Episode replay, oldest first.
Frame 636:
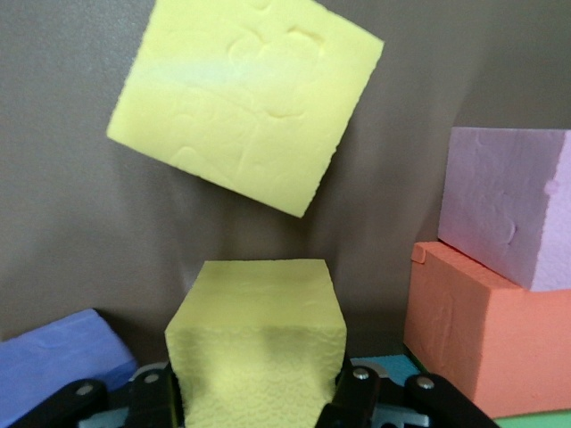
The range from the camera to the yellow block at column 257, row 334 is 11.2 cm.
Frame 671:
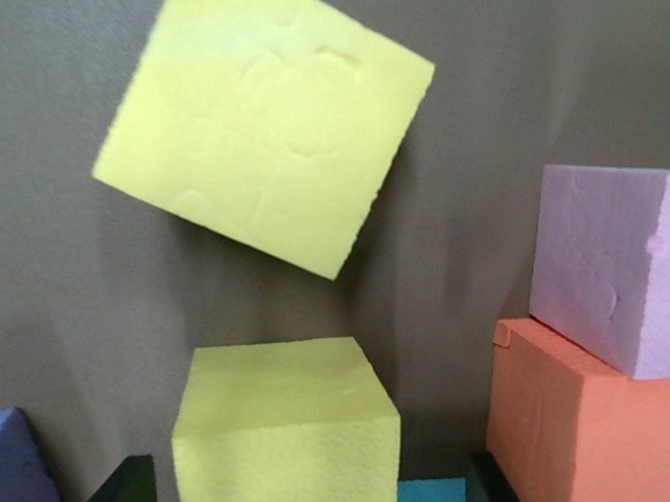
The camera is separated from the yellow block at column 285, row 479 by 13.6 cm.
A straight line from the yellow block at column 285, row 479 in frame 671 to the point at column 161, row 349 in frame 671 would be 7.6 cm long.
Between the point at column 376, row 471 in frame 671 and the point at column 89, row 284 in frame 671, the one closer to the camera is the point at column 376, row 471 in frame 671.
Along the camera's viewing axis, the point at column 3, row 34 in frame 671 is 16.5 cm out.
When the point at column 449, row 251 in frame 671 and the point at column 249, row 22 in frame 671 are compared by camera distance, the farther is the point at column 449, row 251 in frame 671.
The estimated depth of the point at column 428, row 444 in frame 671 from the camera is 21.3 cm.
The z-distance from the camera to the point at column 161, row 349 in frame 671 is 18.9 cm.
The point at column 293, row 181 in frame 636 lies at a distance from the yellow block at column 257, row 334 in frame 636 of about 5.1 cm.
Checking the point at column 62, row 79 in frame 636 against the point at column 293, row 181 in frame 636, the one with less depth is the point at column 293, row 181 in frame 636.
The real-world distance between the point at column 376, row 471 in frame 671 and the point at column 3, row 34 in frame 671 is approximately 17.1 cm.
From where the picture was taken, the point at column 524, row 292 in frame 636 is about 13.2 cm away.
